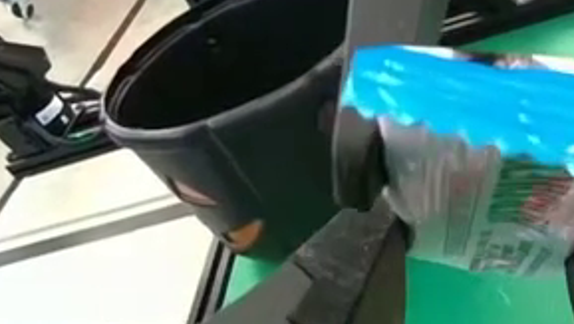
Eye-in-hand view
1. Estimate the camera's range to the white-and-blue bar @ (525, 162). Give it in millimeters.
Approximately 70 mm.
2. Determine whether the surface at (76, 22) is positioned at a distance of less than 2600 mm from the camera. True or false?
False.
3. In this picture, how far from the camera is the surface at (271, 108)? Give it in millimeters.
The camera is 315 mm from the surface at (271, 108).
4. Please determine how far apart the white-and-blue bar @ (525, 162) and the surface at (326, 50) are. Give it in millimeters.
About 388 mm, straight-line.
